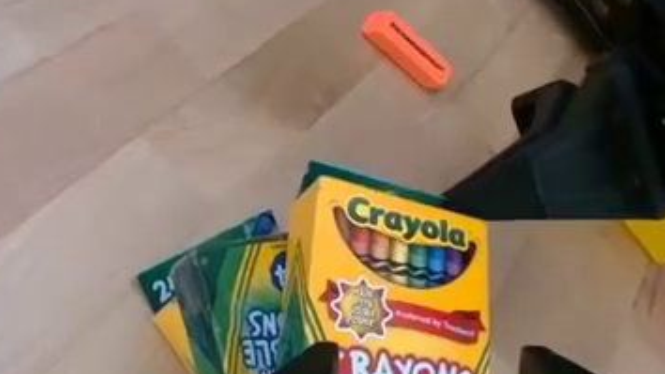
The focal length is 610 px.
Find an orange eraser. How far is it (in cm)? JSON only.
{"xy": [387, 31], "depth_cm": 36.1}
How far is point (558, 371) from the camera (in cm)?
9.1
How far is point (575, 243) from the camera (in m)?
0.408
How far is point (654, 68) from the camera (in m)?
0.226
